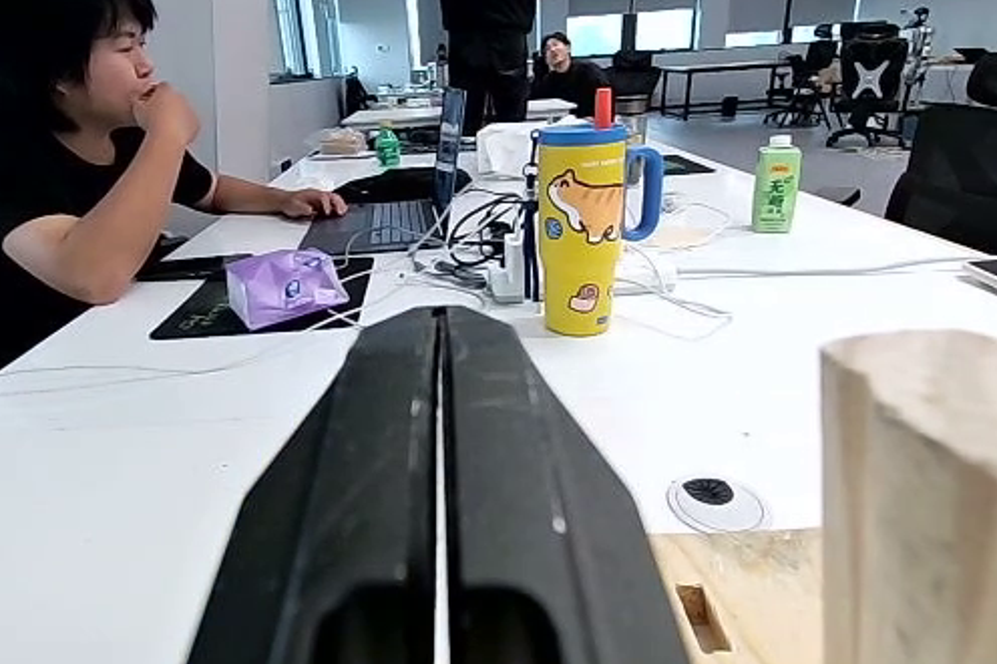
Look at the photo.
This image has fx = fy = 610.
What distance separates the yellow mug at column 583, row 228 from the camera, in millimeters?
591mm
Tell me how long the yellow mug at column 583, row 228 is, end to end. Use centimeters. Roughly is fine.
21cm
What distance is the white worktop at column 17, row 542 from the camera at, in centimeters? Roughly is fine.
39cm
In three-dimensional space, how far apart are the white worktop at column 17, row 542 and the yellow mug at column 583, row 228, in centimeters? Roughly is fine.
51cm
